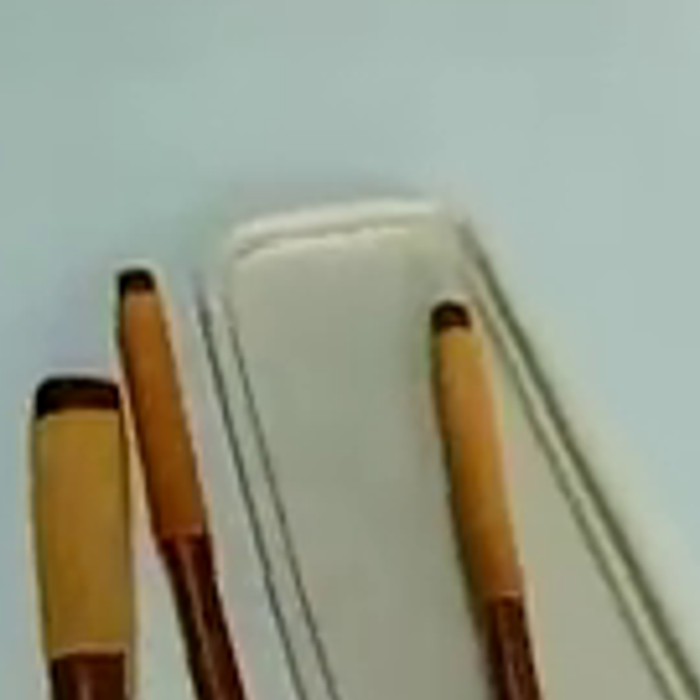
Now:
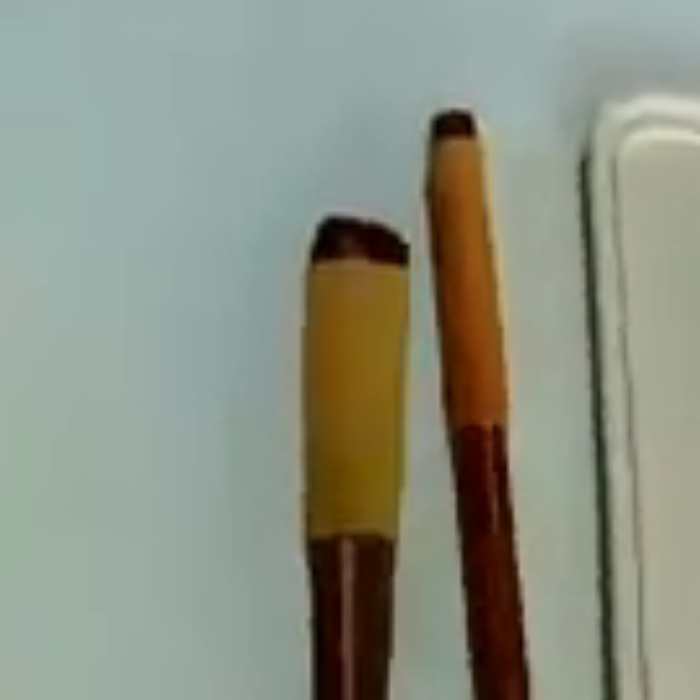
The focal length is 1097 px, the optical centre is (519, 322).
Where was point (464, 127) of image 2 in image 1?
[144, 281]
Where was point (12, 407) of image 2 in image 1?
out of view
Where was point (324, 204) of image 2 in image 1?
[42, 368]
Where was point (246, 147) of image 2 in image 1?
out of view
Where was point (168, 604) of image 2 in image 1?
out of view
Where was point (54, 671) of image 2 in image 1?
out of view
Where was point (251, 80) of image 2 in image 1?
out of view
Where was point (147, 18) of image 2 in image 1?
out of view
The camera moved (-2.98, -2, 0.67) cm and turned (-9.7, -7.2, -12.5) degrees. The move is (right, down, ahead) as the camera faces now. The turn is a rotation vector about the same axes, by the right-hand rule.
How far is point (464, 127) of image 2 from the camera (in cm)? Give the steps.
Match in image 1: (144, 281)
Lens distortion: too large to triangulate
Depth by eye ≈ 19.1 cm
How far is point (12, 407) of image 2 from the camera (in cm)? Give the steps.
Match in image 1: out of view, so can't triangulate
Depth by eye ≈ 15.0 cm
